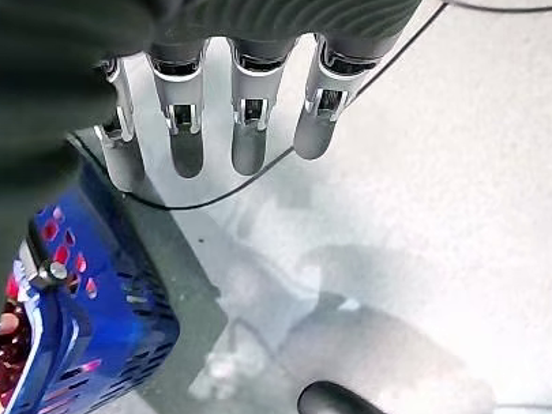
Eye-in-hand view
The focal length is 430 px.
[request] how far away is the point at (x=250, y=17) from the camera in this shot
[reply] 9.9 cm
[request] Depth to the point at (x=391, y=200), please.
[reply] 59.7 cm
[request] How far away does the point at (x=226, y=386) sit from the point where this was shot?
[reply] 55.9 cm
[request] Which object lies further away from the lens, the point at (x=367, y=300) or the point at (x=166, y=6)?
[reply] the point at (x=367, y=300)
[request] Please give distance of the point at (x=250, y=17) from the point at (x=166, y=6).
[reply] 3.4 cm
